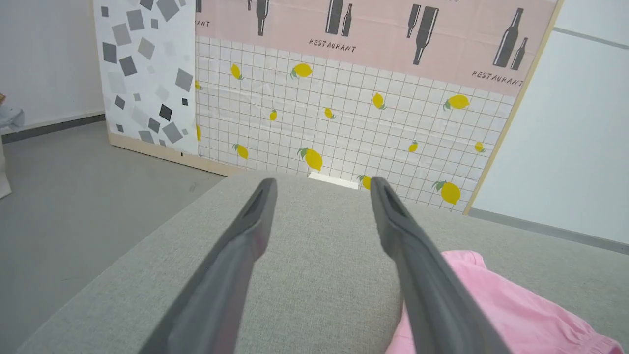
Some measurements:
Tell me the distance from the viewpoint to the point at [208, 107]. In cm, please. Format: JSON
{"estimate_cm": 105.4}

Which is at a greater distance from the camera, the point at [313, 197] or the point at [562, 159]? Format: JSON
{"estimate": "point at [562, 159]"}

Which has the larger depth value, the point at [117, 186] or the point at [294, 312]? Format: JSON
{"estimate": "point at [117, 186]"}

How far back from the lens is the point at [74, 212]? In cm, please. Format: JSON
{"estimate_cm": 82.7}

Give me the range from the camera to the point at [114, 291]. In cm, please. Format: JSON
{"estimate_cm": 25.0}

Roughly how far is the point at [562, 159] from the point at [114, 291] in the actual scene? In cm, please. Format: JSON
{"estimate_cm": 148.5}

